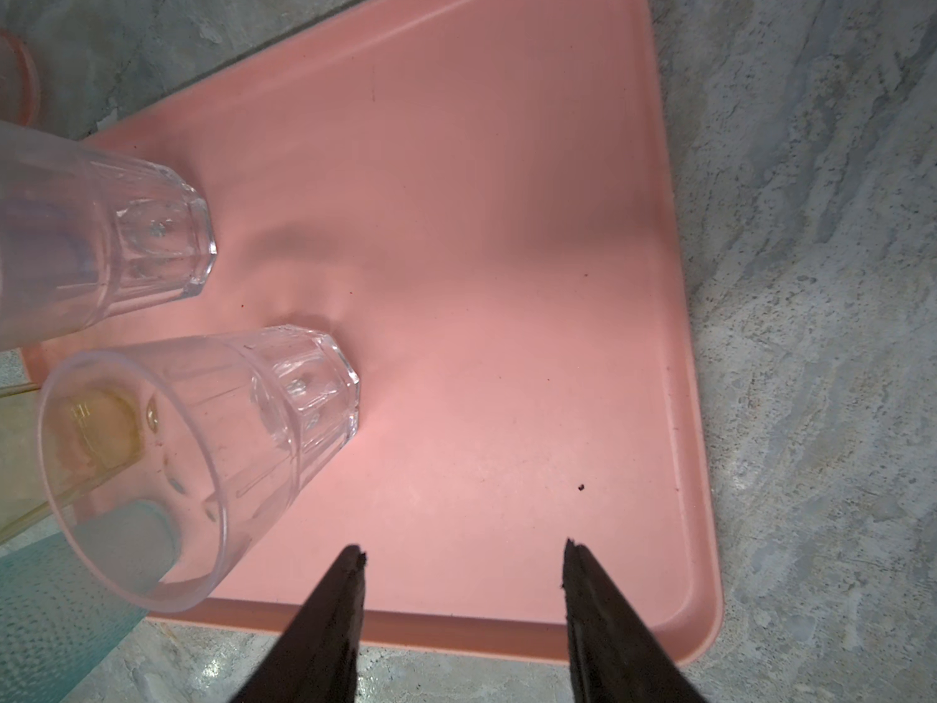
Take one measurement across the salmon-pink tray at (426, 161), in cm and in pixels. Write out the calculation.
Real size ≈ 27.5 cm
Edge pixels: (317, 25), (394, 643)
Size in pixels = sqrt((394 - 317)^2 + (643 - 25)^2) = 623 px
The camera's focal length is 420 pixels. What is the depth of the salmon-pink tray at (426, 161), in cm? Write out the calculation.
Distance from the camera = focal length * real size / size in pixels = 420 * 27.5 / 623 = 18.5 cm
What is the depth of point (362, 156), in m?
0.184
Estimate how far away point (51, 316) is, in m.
0.155
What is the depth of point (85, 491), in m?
0.153
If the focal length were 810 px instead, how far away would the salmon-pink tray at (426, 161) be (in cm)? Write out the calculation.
Distance from the camera = focal length * real size / size in pixels = 810 * 27.5 / 623 = 35.8 cm
